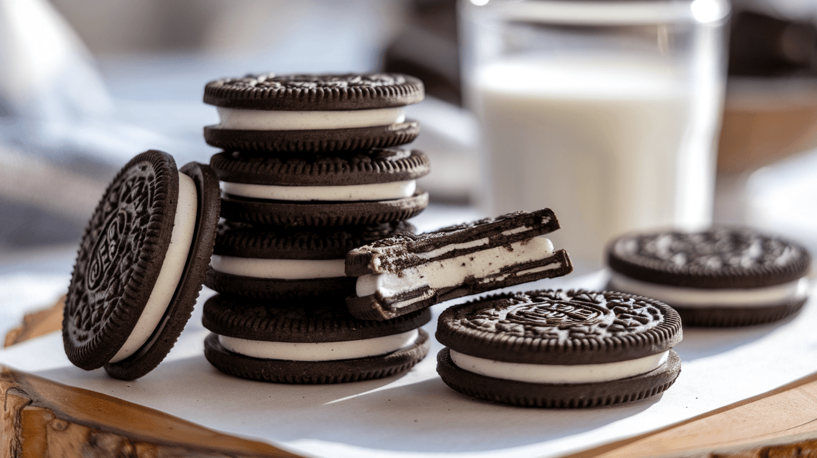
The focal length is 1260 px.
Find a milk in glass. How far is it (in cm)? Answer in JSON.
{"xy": [592, 145], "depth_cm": 35.8}
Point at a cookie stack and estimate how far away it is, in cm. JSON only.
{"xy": [309, 223], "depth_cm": 24.3}
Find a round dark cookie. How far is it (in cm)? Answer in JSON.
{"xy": [558, 389], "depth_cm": 22.7}
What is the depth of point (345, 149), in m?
0.246
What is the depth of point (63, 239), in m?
0.411
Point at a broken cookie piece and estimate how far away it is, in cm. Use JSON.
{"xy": [452, 264], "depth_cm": 24.6}
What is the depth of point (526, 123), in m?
0.360
